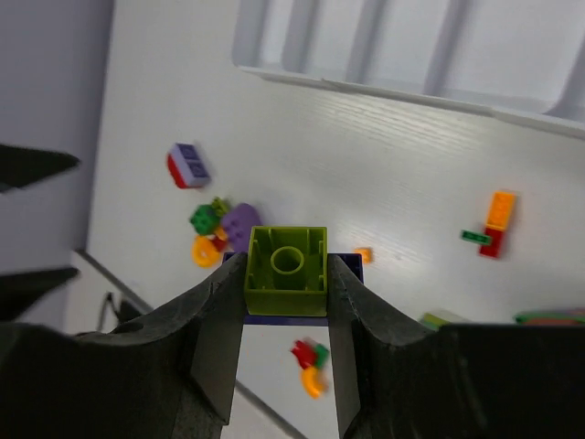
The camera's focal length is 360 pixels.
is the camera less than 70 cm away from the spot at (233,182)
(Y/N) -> Y
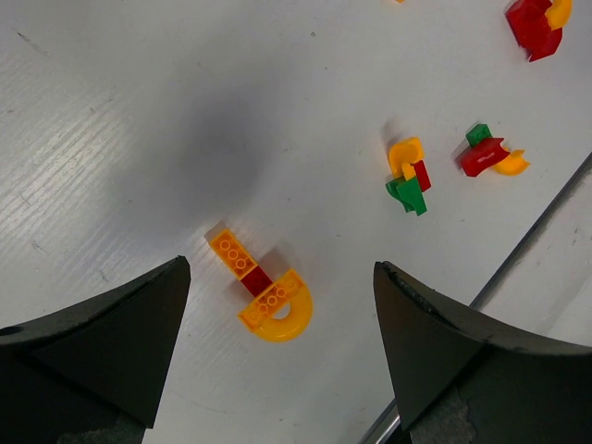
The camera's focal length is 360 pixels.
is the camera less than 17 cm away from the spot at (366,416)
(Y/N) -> N
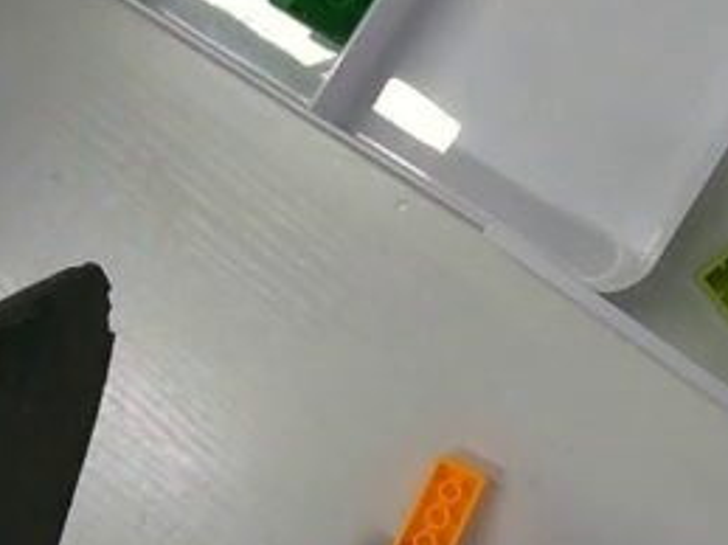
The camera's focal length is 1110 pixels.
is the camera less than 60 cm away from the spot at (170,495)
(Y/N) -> Y
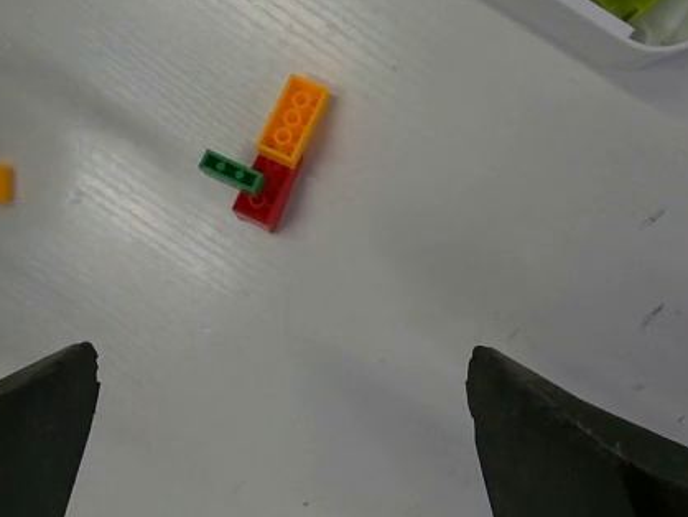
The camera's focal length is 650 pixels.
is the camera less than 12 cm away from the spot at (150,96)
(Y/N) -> N
